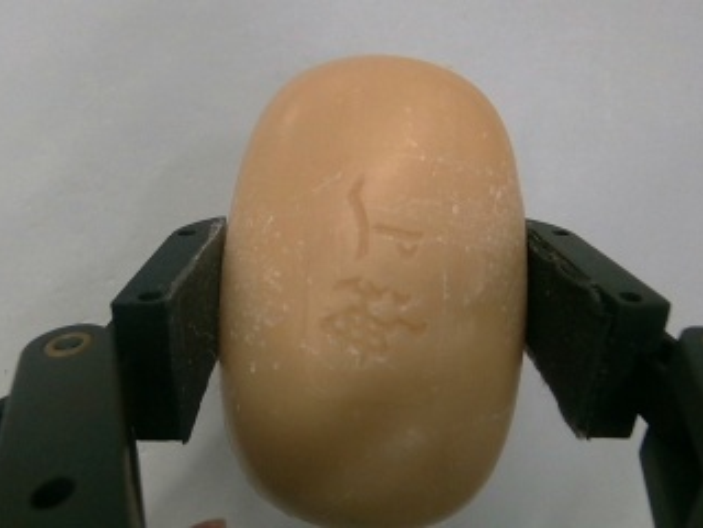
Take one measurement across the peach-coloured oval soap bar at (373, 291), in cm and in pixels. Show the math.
Physical size ≈ 5.8 cm
Opposite edges: (222, 291), (523, 291)
Size in pixels = 523 - 222 = 301 px
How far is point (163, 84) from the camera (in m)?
0.145
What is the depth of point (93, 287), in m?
0.134
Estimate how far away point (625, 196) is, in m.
0.144
